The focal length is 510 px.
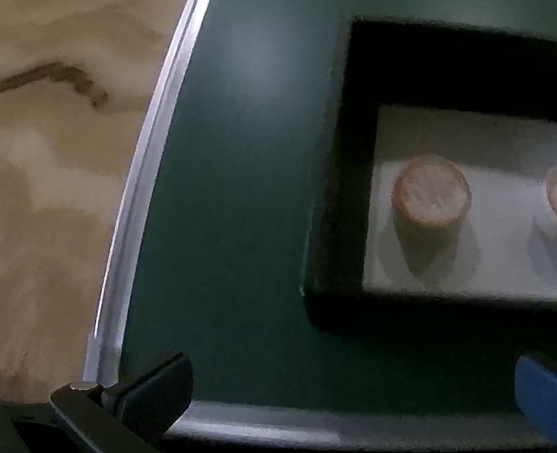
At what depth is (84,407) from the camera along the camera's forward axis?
0.09 metres

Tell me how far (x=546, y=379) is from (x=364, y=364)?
0.14 meters

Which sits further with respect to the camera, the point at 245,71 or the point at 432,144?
the point at 245,71

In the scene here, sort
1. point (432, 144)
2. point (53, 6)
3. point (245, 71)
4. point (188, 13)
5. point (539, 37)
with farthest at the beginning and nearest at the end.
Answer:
point (53, 6), point (188, 13), point (245, 71), point (432, 144), point (539, 37)

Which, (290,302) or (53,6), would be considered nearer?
(290,302)

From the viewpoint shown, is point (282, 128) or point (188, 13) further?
point (188, 13)

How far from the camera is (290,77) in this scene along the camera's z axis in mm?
319

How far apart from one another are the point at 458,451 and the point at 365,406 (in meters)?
0.05

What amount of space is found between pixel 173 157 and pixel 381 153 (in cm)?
12.4

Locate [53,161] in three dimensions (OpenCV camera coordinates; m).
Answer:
(-0.160, -0.045, 0.334)

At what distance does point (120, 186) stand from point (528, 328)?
0.25 meters

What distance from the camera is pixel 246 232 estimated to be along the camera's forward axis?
0.28m

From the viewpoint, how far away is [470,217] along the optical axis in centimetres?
25.7

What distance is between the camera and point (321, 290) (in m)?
0.20

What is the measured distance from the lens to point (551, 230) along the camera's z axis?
23.6 centimetres

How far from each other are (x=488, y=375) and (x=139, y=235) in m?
0.20

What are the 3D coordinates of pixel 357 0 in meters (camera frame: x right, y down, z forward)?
(0.054, -0.166, 0.344)

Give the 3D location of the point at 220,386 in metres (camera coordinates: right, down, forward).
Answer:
(-0.030, 0.079, 0.243)

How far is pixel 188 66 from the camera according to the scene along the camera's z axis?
1.104 feet

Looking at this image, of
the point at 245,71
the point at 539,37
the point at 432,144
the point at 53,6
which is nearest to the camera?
the point at 539,37

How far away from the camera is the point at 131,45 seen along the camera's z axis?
14.64 inches

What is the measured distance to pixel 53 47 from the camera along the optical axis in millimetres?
391

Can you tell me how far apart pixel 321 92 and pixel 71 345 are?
21.4 centimetres
